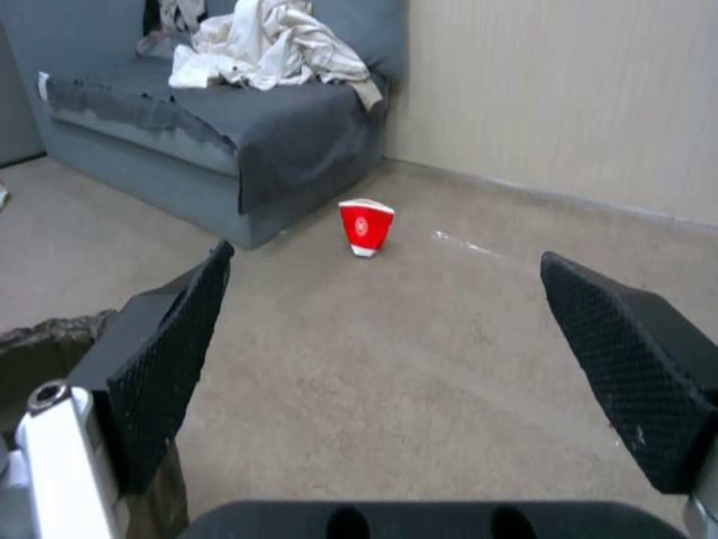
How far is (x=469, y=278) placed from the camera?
904 mm

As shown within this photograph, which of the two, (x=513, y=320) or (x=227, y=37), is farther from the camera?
(x=227, y=37)

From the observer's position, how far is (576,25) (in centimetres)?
105.5

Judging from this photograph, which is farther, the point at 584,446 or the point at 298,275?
the point at 298,275

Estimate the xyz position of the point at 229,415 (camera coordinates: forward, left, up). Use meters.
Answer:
(0.635, 0.226, -0.188)

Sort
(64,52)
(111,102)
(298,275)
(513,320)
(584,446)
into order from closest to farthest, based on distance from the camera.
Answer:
(584,446), (513,320), (298,275), (111,102), (64,52)

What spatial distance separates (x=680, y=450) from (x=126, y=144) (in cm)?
146.0

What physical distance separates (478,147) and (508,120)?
12.0 centimetres

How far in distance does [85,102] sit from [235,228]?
2.331ft

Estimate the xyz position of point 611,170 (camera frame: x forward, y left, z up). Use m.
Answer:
(1.125, -0.784, 0.237)

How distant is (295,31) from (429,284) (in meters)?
0.758

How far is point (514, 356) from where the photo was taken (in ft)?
2.329

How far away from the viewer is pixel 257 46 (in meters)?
1.169

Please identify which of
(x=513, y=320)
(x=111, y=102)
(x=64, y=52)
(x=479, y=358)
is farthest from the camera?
(x=64, y=52)

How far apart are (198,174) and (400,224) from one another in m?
0.592

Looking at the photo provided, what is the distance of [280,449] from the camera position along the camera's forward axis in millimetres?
583

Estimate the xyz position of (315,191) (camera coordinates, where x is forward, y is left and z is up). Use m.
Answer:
(1.163, 0.139, 0.191)

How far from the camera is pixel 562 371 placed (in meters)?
0.680

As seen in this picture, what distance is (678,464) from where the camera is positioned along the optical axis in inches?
2.85

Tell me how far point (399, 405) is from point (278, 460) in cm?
21.3

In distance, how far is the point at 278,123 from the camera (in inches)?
36.99

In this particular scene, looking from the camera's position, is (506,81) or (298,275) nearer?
(298,275)

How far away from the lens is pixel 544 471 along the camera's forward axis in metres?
0.538
